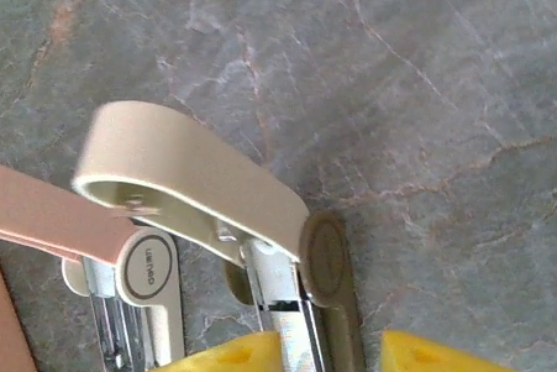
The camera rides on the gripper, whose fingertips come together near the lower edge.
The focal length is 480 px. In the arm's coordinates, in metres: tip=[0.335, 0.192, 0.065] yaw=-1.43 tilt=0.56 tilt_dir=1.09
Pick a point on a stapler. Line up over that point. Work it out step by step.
Stapler: pixel (151, 164)
Spot straight below the gripper: (411, 275)
Offset right in the image ≈ -0.026 m
Offset up in the image ≈ 0.038 m
Image right, in the arm's axes = (cos(yaw), sin(yaw)) = (cos(-1.43), sin(-1.43)) = (0.140, -0.990)
Image up, in the arm's axes = (-sin(yaw), cos(yaw)) = (0.990, 0.140)
Move = offset right × image right + offset up × image up = -0.026 × (0.140, -0.990) + 0.038 × (0.990, 0.140) = (0.034, 0.031) m
Target = tip + move = (0.335, 0.192) + (0.034, 0.031) = (0.369, 0.223) m
Distance to move = √(0.034² + 0.031²) = 0.046 m
Lined up before moving (within 0.02 m)? 0.046 ≥ 0.02, so no
